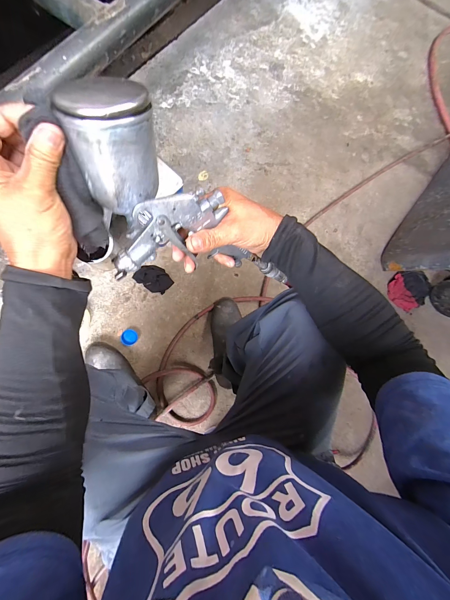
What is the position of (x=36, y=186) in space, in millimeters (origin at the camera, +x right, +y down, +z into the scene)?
(-154, -93, 208)

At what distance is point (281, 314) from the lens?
1.241 feet

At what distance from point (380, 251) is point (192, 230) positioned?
2.647 feet

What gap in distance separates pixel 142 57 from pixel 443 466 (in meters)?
1.318

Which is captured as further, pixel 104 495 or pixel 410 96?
pixel 410 96

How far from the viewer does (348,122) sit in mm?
886

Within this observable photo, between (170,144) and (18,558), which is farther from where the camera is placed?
(170,144)

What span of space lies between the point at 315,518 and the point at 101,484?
0.268 meters

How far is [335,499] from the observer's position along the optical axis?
7.89 inches

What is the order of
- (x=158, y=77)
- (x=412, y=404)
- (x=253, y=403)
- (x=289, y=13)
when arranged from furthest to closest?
(x=289, y=13), (x=158, y=77), (x=253, y=403), (x=412, y=404)

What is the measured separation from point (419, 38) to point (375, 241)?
2.680 feet

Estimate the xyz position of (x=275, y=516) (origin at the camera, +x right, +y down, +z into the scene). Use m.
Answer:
(0.040, 0.173, 0.203)

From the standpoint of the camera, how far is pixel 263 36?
0.891 m

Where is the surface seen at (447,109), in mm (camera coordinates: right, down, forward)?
(801, -684, 913)

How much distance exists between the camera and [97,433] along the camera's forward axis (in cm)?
32.0

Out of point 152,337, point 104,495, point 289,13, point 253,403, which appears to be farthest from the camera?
point 289,13

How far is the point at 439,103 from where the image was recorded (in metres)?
0.890

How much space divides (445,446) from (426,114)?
1192mm

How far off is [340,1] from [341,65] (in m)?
0.263

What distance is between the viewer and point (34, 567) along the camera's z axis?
0.573 ft

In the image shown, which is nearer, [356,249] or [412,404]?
[412,404]

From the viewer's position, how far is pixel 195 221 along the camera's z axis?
0.893 ft

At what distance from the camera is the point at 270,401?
39.2cm
